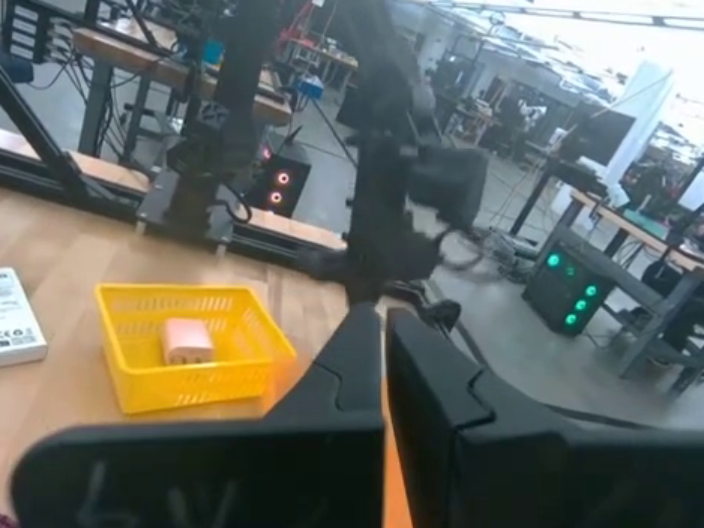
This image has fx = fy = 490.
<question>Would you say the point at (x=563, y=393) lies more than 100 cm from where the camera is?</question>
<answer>Yep.</answer>
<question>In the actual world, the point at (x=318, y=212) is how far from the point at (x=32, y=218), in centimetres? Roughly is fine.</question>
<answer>Close to 303 cm.</answer>
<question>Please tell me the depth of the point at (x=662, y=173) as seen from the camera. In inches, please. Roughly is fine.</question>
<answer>Looks like 156 in.</answer>
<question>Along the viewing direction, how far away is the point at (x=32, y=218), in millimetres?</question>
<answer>About 557 mm.</answer>
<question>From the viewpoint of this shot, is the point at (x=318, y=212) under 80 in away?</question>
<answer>Nope.</answer>
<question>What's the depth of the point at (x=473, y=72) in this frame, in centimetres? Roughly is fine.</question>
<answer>Around 511 cm.</answer>
